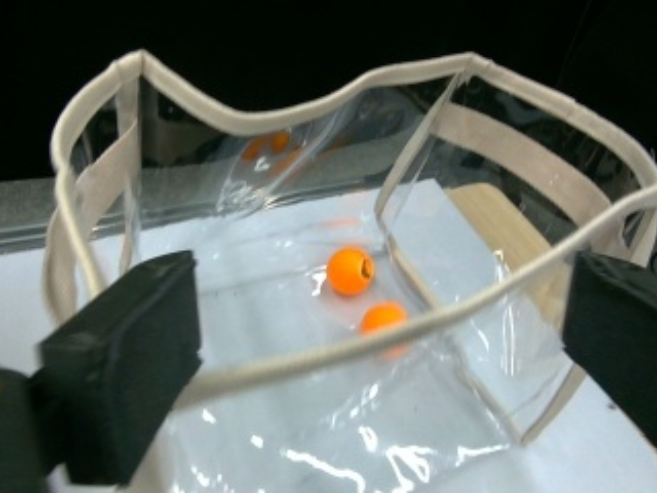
Input: The orange ball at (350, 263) stays where it is. Does the bag at (177, 165) need to move up or down in the image to get there?
Options: down | up
Output: down
Input: I'm curious, is the orange ball narrower than 2 centimetres?
Options: Yes | No
Output: No
Input: Which way, left or right, should the orange ball be dragged across the image to reach the bag at (177, 165)?
Options: left | right
Output: left
